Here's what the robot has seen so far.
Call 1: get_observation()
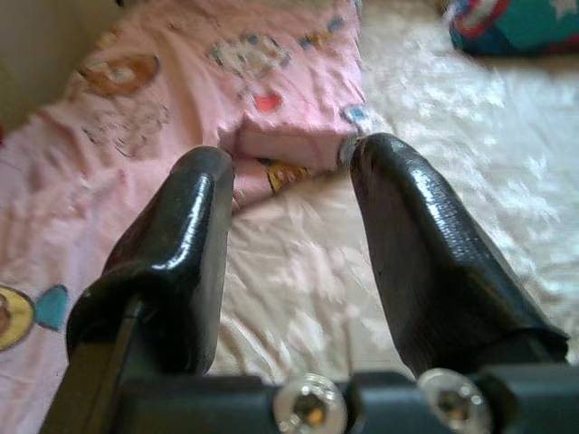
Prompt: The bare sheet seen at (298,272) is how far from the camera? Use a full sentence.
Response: Looking through the camera, the bare sheet seen at (298,272) is about 0.465 m away.

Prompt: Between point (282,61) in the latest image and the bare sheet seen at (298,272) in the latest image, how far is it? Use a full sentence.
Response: As the crow flies, the bare sheet seen at (298,272) in the latest image to point (282,61) in the latest image is 0.569 m.

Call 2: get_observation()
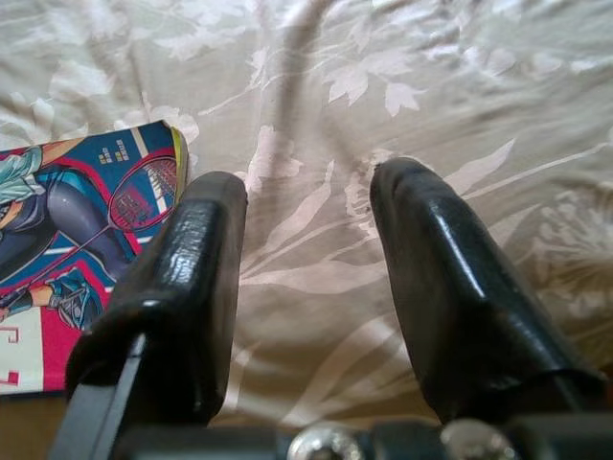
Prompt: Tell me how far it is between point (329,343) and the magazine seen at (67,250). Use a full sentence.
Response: The distance separating point (329,343) and the magazine seen at (67,250) is roughly 0.149 m.

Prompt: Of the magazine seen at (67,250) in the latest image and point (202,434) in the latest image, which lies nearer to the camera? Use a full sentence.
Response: Of point (202,434) in the latest image and the magazine seen at (67,250) in the latest image, the one nearer the lens is point (202,434) in the latest image.

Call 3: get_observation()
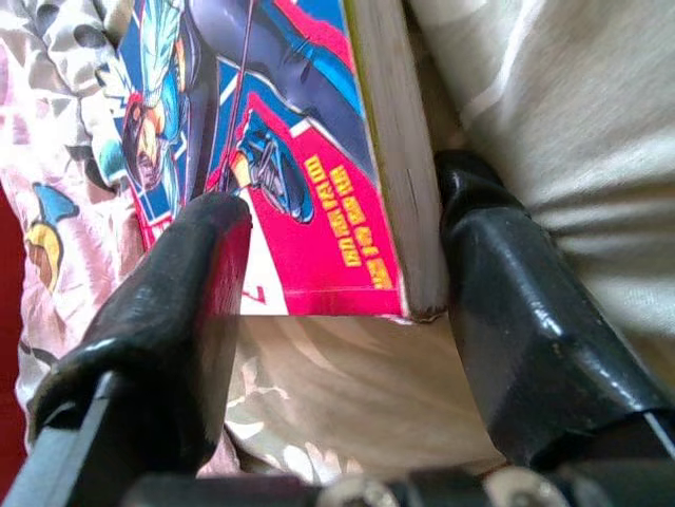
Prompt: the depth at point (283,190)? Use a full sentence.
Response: Measured from the camera, point (283,190) is 0.113 m away.

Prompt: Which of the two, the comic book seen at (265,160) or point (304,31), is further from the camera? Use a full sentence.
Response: Between the comic book seen at (265,160) and point (304,31), the object deeper in the scene is the comic book seen at (265,160).

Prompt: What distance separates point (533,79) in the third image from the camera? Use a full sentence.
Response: Point (533,79) in the third image sits 0.073 m from the camera.

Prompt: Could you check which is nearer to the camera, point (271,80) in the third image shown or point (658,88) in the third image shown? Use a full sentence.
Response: Between point (271,80) in the third image shown and point (658,88) in the third image shown, the one that comes first in depth is point (658,88) in the third image shown.

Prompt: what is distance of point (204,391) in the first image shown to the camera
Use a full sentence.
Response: Point (204,391) in the first image shown sits 0.053 m from the camera.

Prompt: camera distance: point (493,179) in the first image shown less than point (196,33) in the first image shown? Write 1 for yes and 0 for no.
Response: 1

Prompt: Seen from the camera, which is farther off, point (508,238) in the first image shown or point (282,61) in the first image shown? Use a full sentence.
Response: When point (508,238) in the first image shown and point (282,61) in the first image shown are compared by camera distance, the farther is point (282,61) in the first image shown.

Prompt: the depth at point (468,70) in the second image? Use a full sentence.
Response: Point (468,70) in the second image appears at a camera distance of 0.272 m.

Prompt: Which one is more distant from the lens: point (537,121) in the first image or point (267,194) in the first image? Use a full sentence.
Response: Between point (267,194) in the first image and point (537,121) in the first image, the one that lies farther from the camera is point (537,121) in the first image.

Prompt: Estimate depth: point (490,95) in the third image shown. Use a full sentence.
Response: The estimated depth of point (490,95) in the third image shown from the camera is 0.083 m.

